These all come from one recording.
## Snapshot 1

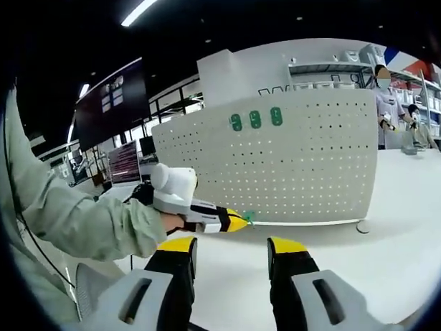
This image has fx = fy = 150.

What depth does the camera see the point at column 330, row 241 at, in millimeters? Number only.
281
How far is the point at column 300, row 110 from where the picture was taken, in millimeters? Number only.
295
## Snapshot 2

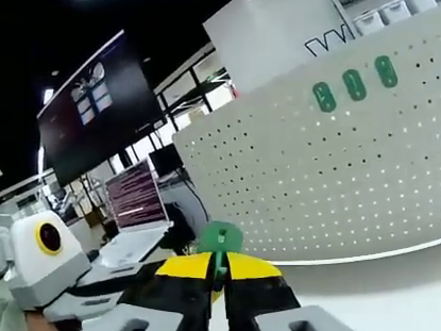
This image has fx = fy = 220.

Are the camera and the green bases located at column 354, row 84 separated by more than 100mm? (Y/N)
Y
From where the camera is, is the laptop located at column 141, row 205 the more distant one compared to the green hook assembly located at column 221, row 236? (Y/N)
Y
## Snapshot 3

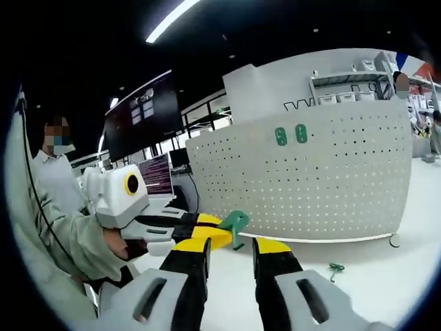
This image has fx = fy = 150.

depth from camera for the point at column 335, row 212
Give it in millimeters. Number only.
292
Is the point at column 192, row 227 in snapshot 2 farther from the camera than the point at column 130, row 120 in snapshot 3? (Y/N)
Y
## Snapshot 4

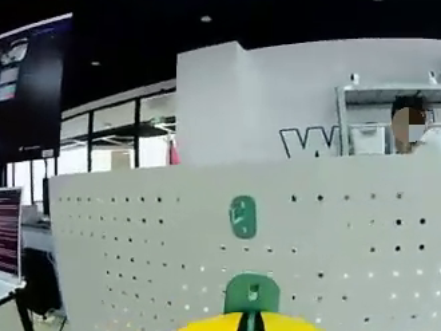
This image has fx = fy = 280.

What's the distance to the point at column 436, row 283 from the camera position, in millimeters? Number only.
203
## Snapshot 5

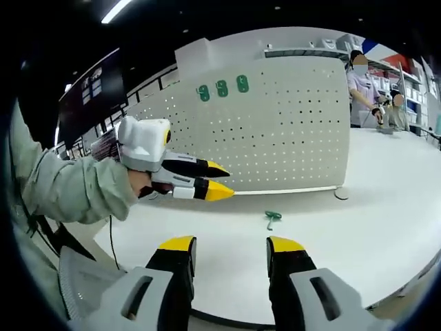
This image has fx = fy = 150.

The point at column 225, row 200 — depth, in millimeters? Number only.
443
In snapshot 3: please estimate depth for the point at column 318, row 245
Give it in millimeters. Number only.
322
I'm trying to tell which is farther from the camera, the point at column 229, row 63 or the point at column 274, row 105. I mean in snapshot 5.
point at column 229, row 63
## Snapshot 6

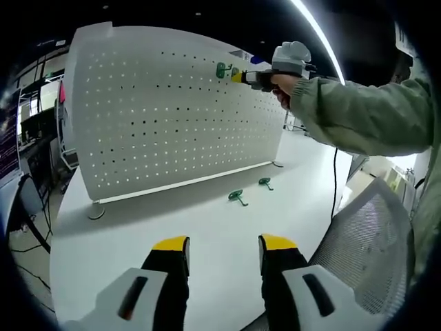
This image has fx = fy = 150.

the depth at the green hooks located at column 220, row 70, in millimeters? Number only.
313
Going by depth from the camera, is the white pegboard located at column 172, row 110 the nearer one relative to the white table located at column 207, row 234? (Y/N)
N
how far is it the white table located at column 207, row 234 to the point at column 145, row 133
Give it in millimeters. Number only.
244
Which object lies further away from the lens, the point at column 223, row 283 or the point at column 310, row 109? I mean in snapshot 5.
point at column 310, row 109
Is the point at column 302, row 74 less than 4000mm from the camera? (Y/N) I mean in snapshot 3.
Y
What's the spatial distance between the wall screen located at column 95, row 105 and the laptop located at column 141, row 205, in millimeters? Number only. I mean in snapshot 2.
403
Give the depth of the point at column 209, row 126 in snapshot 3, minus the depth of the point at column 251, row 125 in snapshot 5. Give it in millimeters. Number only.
3794
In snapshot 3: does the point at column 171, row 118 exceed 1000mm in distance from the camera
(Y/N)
N
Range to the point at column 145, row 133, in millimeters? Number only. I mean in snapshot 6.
277
